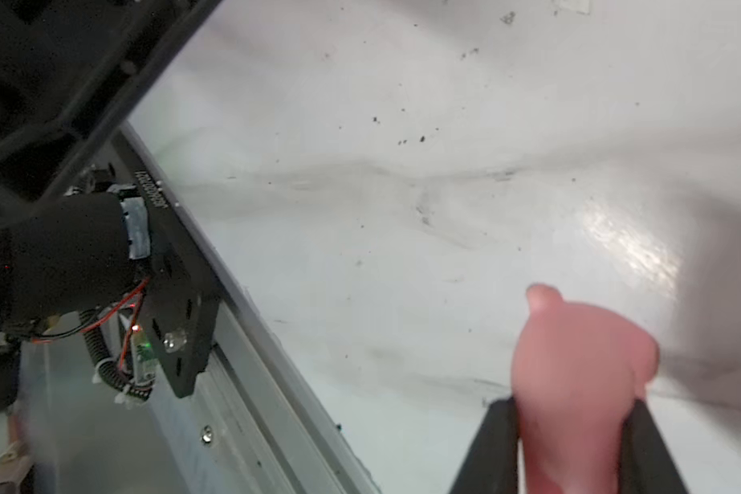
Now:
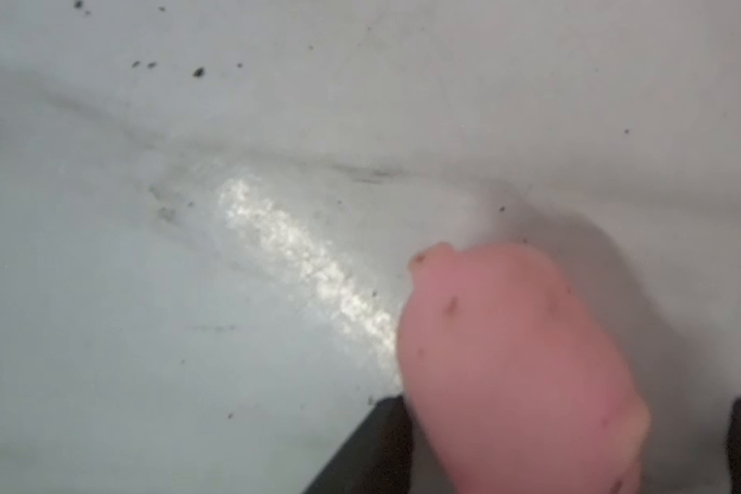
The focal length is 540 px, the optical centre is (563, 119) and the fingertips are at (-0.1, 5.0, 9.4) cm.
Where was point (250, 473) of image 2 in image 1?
[484, 363]
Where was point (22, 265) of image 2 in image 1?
[381, 258]
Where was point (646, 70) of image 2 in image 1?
[641, 54]
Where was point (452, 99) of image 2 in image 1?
[534, 115]
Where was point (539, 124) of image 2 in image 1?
[583, 115]
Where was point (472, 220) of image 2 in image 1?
[559, 191]
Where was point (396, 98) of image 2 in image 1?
[507, 124]
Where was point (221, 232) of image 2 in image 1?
[448, 226]
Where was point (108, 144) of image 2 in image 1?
[398, 188]
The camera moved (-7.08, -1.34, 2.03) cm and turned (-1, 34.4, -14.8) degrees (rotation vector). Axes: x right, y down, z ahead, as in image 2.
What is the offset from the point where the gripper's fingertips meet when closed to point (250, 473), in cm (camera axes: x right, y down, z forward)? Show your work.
Same point in image 1: (484, 363)
Lens distortion: small
Corrected for the turn = (484, 363) rotated by (1, -34.4, 14.8) degrees = (-27, 354)
Shift in x = -27 - 250 = -277 px
Pixels from centre = -27 - 563 = -590 px
Depth = (focal length * move right - pixels from centre * move ahead) / shift = (540 * (-7.08) - (-590) * 2.03) / (-277) = (-3823.2 - (-1197.7)) / (-277) = -2625.5 / (-277) = 9.5 cm
Right of the camera ≈ -5.5 cm
Down from the camera ≈ 5.8 cm
Offset = (right, down, depth) - fingertips = (-5.5, 5.8, 9.5) - (-0.1, 5.0, 9.4) = (-5.4, 0.8, 0.1) cm
Between the fingers? no
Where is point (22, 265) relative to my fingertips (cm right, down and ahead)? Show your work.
Same point in image 1: (381, 258)
Lens distortion: small
Corrected for the turn = (381, 258) rotated by (1, -34.4, 14.8) degrees = (-207, 187)
Shift in x = -207 - 22 = -229 px
Pixels from centre = -207 - 563 = -770 px
Depth = (focal length * move right - pixels from centre * move ahead) / shift = (540 * (-7.08) - (-770) * 2.03) / (-229) = (-3823.2 - (-1563.1)) / (-229) = -2260.1 / (-229) = 9.9 cm
Right of the camera ≈ -9.9 cm
Down from the camera ≈ 2.5 cm
Offset = (right, down, depth) - fingertips = (-9.9, 2.5, 9.9) - (-0.1, 5.0, 9.4) = (-9.8, -2.5, 0.5) cm
Between the fingers? no
